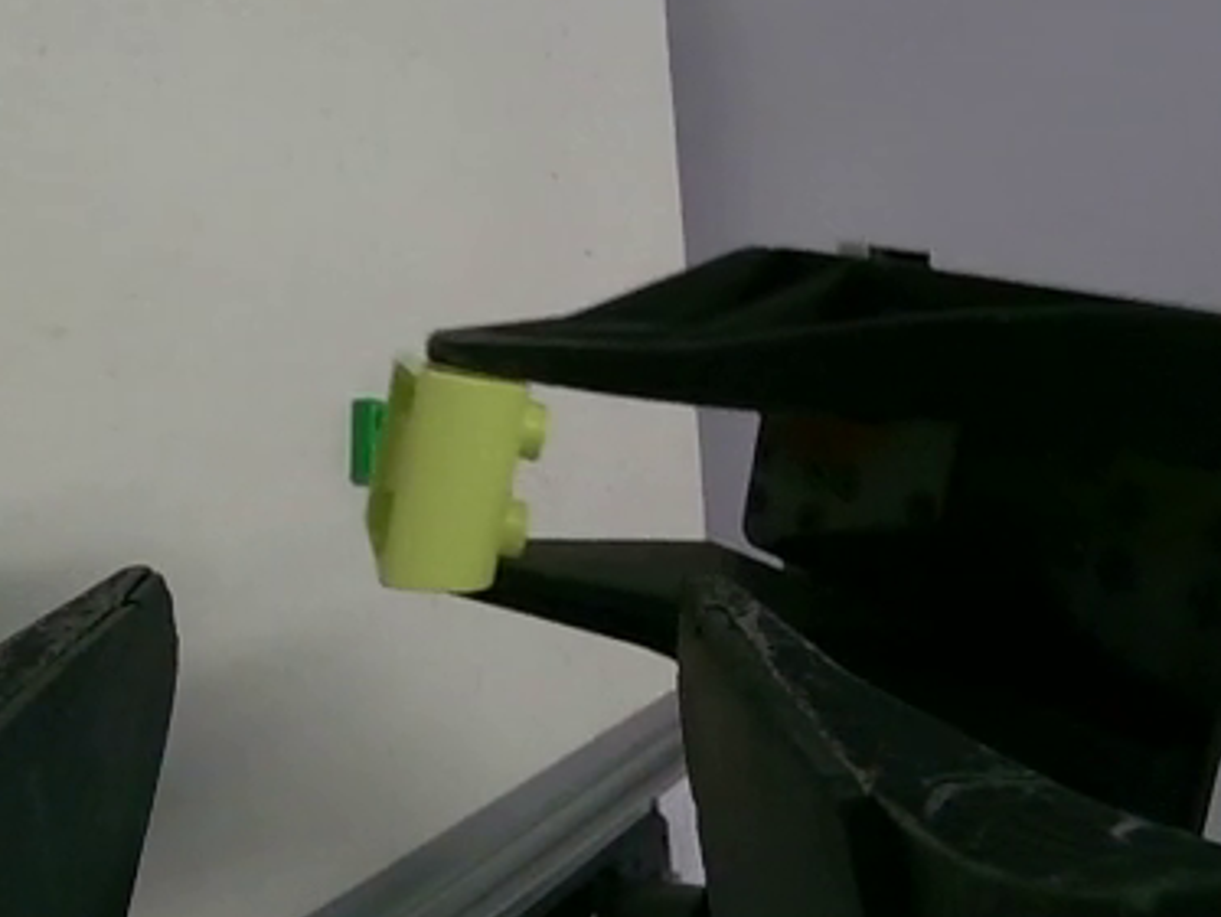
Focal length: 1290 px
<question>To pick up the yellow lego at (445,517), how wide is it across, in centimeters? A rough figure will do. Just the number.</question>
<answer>2</answer>
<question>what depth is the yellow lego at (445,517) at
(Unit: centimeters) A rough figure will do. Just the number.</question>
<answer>19</answer>
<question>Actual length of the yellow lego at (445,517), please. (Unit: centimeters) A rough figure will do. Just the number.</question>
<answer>3</answer>
